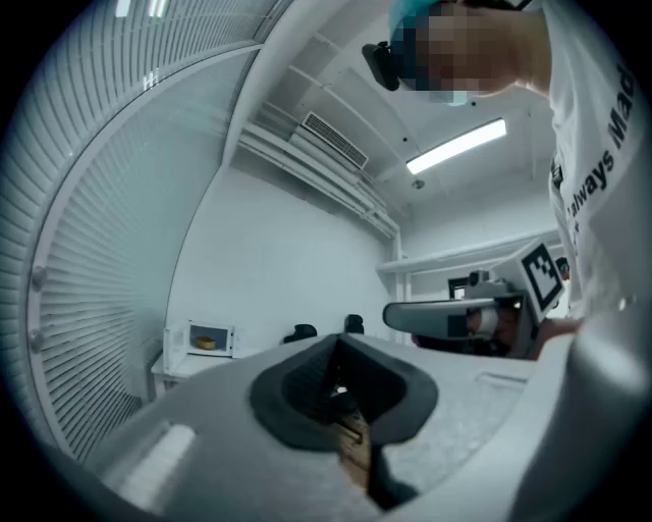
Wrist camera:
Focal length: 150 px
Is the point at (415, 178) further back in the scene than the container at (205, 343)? yes
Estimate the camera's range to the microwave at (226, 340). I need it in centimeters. Approximately 116.4 centimeters.
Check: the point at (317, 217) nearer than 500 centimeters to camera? yes
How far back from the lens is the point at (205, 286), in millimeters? I'd estimate 1305 millimeters.
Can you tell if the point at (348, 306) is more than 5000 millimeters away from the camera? no
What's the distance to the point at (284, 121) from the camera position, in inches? About 60.7 inches.
